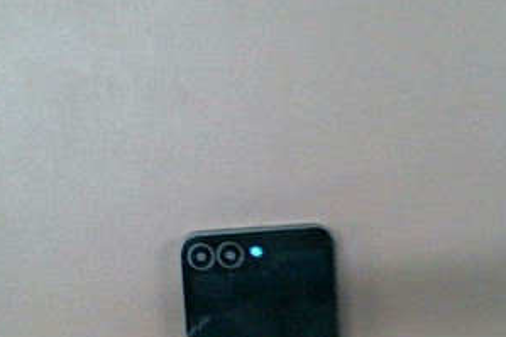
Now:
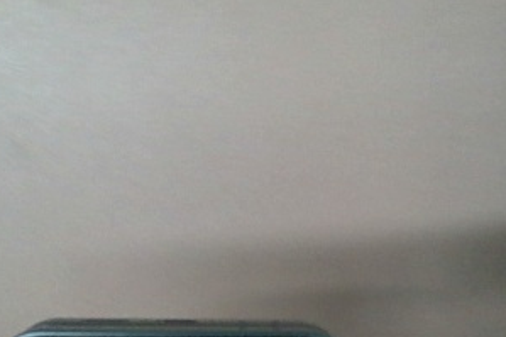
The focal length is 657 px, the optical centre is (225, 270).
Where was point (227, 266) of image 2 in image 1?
[395, 201]
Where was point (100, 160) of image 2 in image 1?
[263, 99]
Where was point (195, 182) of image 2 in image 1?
[359, 116]
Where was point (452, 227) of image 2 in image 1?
out of view
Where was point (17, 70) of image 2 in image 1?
[179, 15]
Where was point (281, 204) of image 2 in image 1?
[448, 133]
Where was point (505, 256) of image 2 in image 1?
out of view
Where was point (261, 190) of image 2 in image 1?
[427, 120]
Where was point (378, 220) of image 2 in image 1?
out of view
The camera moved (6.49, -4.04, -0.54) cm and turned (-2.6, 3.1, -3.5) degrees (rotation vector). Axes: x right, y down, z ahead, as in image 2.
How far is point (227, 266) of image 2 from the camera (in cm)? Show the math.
In image 1: (395, 201)
Lens distortion: small
Corrected for the turn = (395, 201) rotated by (2.6, -3.1, 3.5) degrees = (363, 181)
Shift in x = 363 − 227 = 136 px
Pixels from centre = 363 − 225 = 138 px
Depth = (focal length × move right − pixels from centre × move ahead) / shift = (657 × 6.49 − 138 × (-0.54)) / 136 = (4263.93 − (-74.52)) / 136 = 4338.45 / 136 = 31.9 cm
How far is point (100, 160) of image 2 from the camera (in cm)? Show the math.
In image 1: (263, 99)
Lens distortion: small
Corrected for the turn = (263, 99) rotated by (2.6, -3.1, 3.5) degrees = (239, 69)
Shift in x = 239 − 100 = 139 px
Pixels from centre = 239 − 225 = 14 px
Depth = (focal length × move right − pixels from centre × move ahead) / shift = (657 × 6.49 − 14 × (-0.54)) / 139 = (4263.93 − (-7.56)) / 139 = 4271.49 / 139 = 30.7 cm
